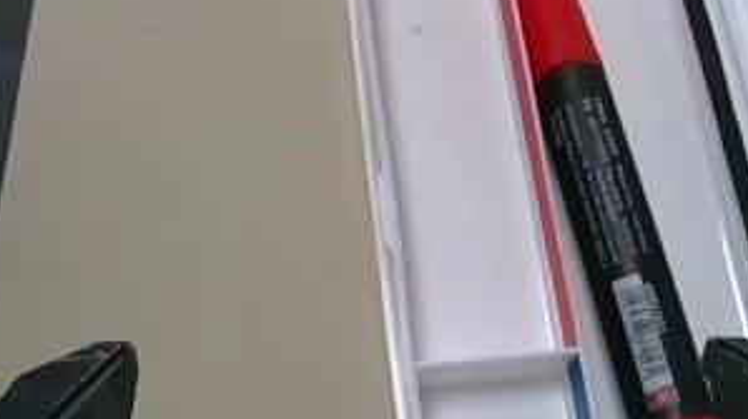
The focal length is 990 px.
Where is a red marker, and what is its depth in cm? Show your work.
Pixel: (611, 257)
Edge pixels: (572, 227), (646, 205)
Span in pixels = sqrt((646 - 572)**2 + (227 - 205)**2) = 77 px
Physical span ~ 1.7 cm
Distance from the camera = focal length * physical span / span in pixels = 990 * 1.7 / 77 = 21.9 cm
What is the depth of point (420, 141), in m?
0.24
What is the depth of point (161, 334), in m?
0.23
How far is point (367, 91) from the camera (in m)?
0.24
